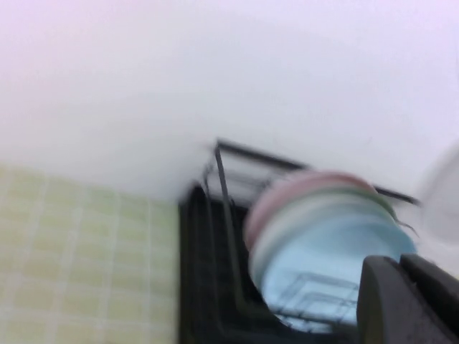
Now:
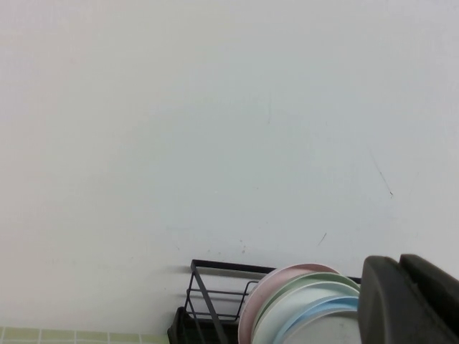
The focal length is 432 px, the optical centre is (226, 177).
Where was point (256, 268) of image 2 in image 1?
[284, 163]
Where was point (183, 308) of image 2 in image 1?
[200, 184]
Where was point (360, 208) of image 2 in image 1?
[420, 118]
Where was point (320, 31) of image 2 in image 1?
out of view
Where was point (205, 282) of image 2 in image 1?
[226, 163]
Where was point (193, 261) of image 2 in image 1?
[218, 142]
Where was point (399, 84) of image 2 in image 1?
out of view
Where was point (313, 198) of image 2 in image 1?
[369, 97]
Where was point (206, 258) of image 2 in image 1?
[231, 140]
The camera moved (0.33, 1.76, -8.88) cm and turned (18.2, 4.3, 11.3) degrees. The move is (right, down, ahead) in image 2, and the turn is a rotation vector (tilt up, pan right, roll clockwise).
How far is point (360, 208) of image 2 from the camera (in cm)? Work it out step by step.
In image 1: (420, 118)
Lens distortion: small
Without the rotation = (420, 118) rotated by (-18.2, -4.3, -11.3) degrees = (380, 222)
Shift in x = 380 − 360 = 20 px
Pixels from centre = 380 − 226 = 154 px
Depth = (focal length × move right − pixels from centre × move ahead) ÷ shift = (432 × 0.33 − 154 × (-8.88)) ÷ 20 = (142.56 − (-1367.52)) ÷ 20 = 1510.08 ÷ 20 = 75.5 cm
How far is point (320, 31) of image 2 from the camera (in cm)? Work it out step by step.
In image 1: out of view, so can't triangulate
Depth by eye ≈ 63.6 cm
